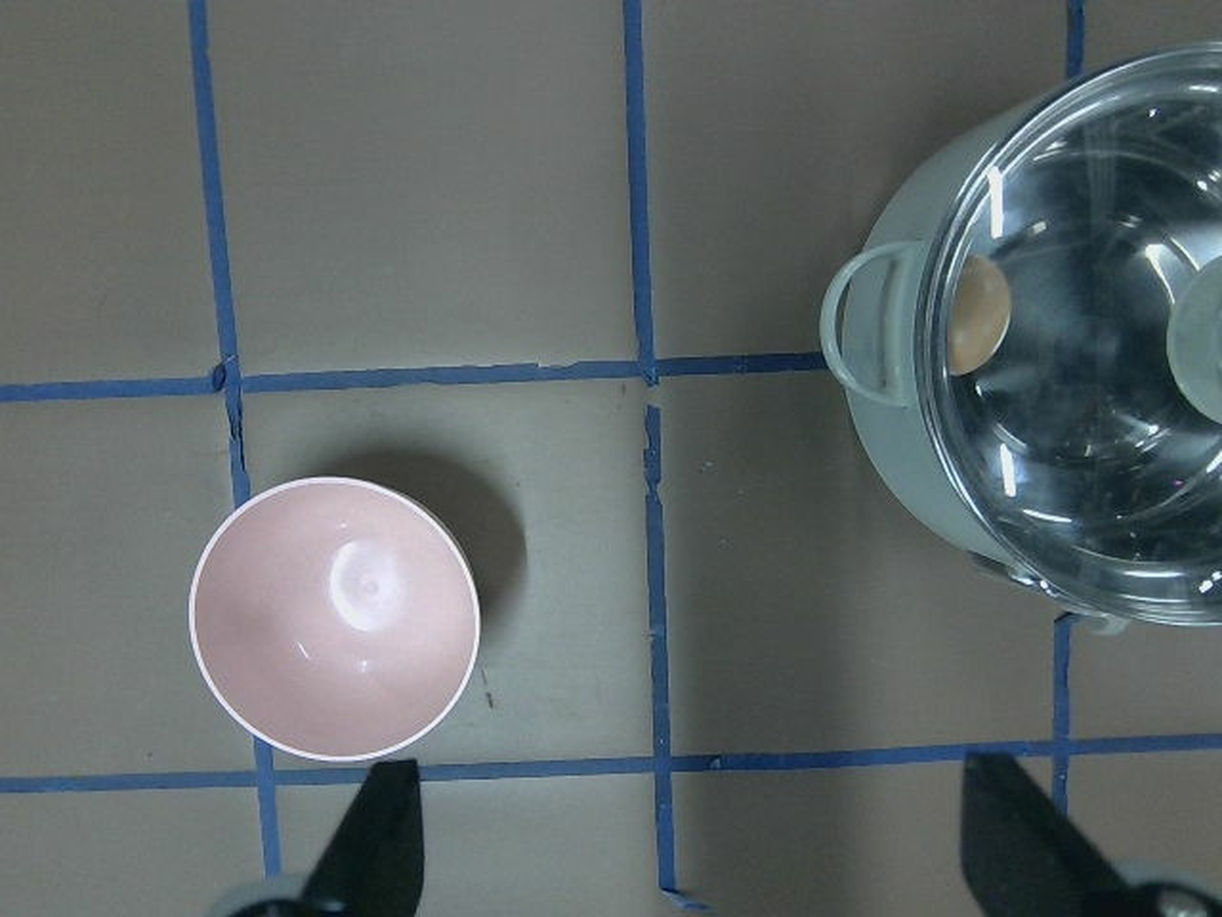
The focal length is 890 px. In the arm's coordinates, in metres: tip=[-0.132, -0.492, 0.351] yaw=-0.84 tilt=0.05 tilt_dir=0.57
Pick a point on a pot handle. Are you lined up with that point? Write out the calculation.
Pot handle: at (905, 253)
Spot straight below the gripper: (638, 519)
Error right in the image ≈ 0.115 m
Error up in the image ≈ 0.130 m
Image right, in the arm's axes = (cos(yaw), sin(yaw)) = (cos(-0.84), sin(-0.84)) = (0.667, -0.745)
Image up, in the arm's axes = (-sin(yaw), cos(yaw)) = (0.745, 0.667)
Move = error right × image right + error up × image up = 0.115 × (0.667, -0.745) + 0.130 × (0.745, 0.667) = (0.174, 0.001) m
New position = tip + move = (-0.132, -0.492) + (0.174, 0.001) = (0.042, -0.491) m
Distance to move = √(0.174² + 0.001²) = 0.174 m
Lined up (within 0.02 m)? 0.174 ≥ 0.02, so no
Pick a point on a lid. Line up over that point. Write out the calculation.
Lid: at (1072, 339)
Spot straight below the gripper: (638, 519)
Error right in the image ≈ 0.233 m
Error up in the image ≈ 0.096 m
Image right, in the arm's axes = (cos(yaw), sin(yaw)) = (cos(-0.84), sin(-0.84)) = (0.667, -0.745)
Image up, in the arm's axes = (-sin(yaw), cos(yaw)) = (0.745, 0.667)
Move = error right × image right + error up × image up = 0.233 × (0.667, -0.745) + 0.096 × (0.745, 0.667) = (0.227, -0.110) m
New position = tip + move = (-0.132, -0.492) + (0.227, -0.110) = (0.095, -0.602) m
Distance to move = √(0.227² + (-0.110)²) = 0.252 m
Lined up before moving (within 0.02 m)? 0.252 ≥ 0.02, so no
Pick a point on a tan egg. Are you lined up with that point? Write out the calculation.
Tan egg: at (982, 306)
Spot straight below the gripper: (638, 519)
Error right in the image ≈ 0.168 m
Error up in the image ≈ 0.111 m
Image right, in the arm's axes = (cos(yaw), sin(yaw)) = (cos(-0.84), sin(-0.84)) = (0.667, -0.745)
Image up, in the arm's axes = (-sin(yaw), cos(yaw)) = (0.745, 0.667)
Move = error right × image right + error up × image up = 0.168 × (0.667, -0.745) + 0.111 × (0.745, 0.667) = (0.195, -0.051) m
New position = tip + move = (-0.132, -0.492) + (0.195, -0.051) = (0.063, -0.543) m
Distance to move = √(0.195² + (-0.051)²) = 0.202 m
Lined up (within 0.02 m)? 0.202 ≥ 0.02, so no
